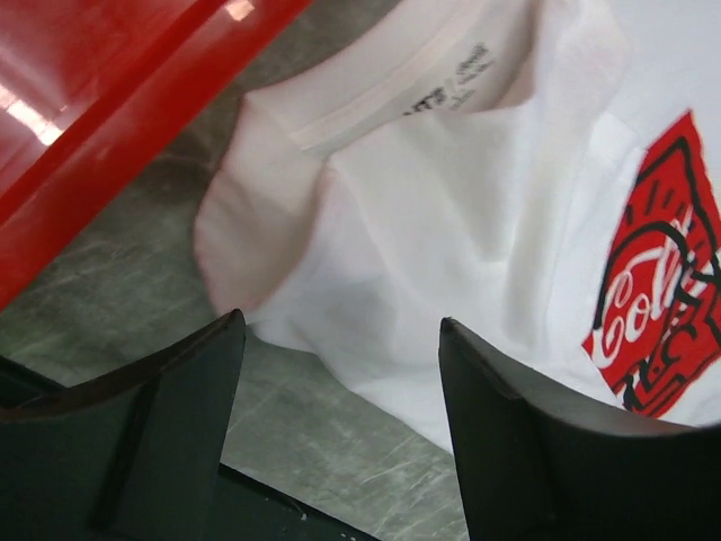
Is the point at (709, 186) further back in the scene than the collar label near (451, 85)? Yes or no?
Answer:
yes
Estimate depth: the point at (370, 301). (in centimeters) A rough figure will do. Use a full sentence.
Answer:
The point at (370, 301) appears at a camera distance of 21cm.
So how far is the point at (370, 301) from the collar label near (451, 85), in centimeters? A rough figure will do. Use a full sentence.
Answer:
The estimated distance from the collar label near (451, 85) to the point at (370, 301) is 11cm.
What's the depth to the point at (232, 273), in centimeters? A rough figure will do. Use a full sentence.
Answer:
The point at (232, 273) is at a depth of 20cm.
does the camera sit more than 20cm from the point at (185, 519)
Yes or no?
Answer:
no
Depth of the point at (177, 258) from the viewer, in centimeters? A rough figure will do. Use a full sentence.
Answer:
The range from the camera to the point at (177, 258) is 19cm.
